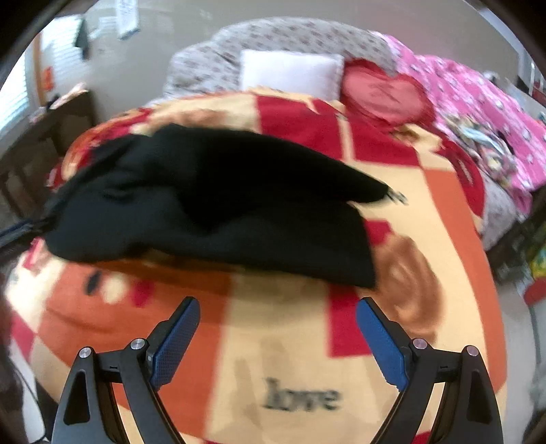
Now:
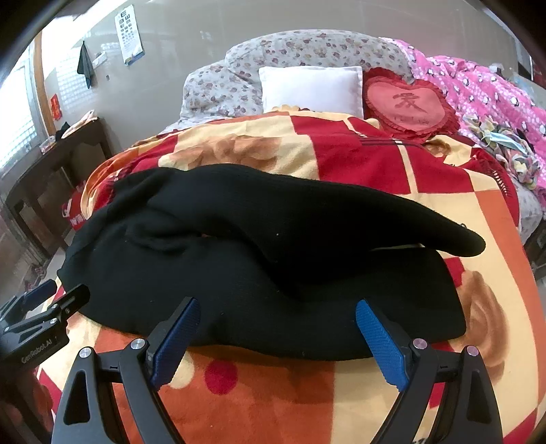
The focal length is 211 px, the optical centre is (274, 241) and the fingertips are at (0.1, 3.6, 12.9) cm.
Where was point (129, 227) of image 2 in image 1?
[99, 183]
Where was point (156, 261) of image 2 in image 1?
[114, 206]
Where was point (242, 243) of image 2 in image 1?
[174, 187]
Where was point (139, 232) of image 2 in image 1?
[107, 186]
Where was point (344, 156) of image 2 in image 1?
[286, 125]
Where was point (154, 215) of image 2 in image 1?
[120, 172]
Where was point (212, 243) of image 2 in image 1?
[154, 189]
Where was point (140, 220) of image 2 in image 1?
[108, 177]
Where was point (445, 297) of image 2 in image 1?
[353, 246]
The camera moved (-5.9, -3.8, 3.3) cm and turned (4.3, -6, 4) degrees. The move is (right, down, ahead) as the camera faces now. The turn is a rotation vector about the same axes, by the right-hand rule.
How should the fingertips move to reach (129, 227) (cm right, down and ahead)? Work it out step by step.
Match in image 1: (99, 183)
Lens distortion: too large to triangulate
Estimated depth ~ 25.1 cm
Right of the camera ~ -21.0 cm
Down from the camera ~ -2.0 cm
From the fingertips = (right, down, depth) - fingertips = (-21.0, -2.0, 25.1) - (0.1, 3.6, 12.9) = (-21.1, -5.6, 12.2) cm
Between the fingers? no
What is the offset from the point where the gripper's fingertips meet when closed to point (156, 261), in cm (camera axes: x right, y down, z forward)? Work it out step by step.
Match in image 1: (114, 206)
Lens distortion: too large to triangulate
Estimated depth ~ 21.4 cm
Right of the camera ~ -13.5 cm
Down from the camera ~ 2.3 cm
From the fingertips = (right, down, depth) - fingertips = (-13.5, 2.3, 21.4) - (0.1, 3.6, 12.9) = (-13.6, -1.3, 8.5) cm
Between the fingers? no
